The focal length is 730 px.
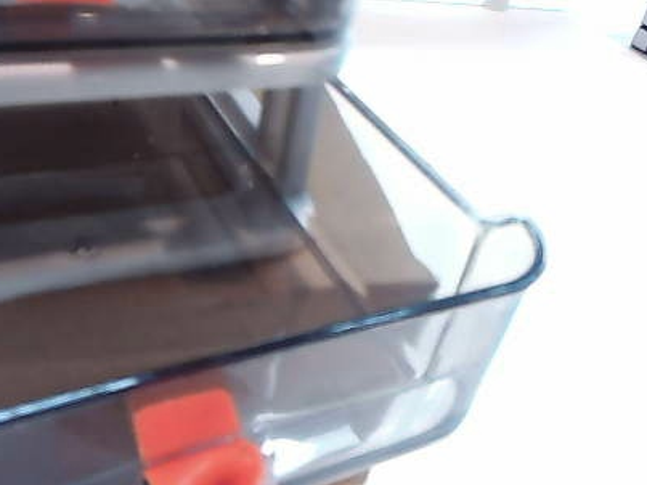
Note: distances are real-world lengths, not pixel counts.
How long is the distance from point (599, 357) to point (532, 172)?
0.162m

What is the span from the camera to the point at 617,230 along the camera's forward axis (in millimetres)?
425

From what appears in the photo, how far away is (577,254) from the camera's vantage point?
1.302ft

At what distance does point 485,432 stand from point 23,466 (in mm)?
213

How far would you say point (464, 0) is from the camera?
717mm

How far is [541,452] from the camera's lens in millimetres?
281

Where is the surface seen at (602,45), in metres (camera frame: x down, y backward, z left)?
(-0.183, -0.691, -0.258)

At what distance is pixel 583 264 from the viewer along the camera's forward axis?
15.37 inches

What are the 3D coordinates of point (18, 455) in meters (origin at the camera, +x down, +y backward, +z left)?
(0.030, -0.101, 0.043)

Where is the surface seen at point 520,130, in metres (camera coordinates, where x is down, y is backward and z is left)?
(-0.077, -0.510, -0.136)

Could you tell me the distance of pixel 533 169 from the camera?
46.8cm

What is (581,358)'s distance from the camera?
32.9cm

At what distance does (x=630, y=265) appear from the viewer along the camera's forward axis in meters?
0.397

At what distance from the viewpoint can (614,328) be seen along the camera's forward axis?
351 mm

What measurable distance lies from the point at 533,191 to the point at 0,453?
1.276ft

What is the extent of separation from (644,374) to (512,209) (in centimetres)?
12.5
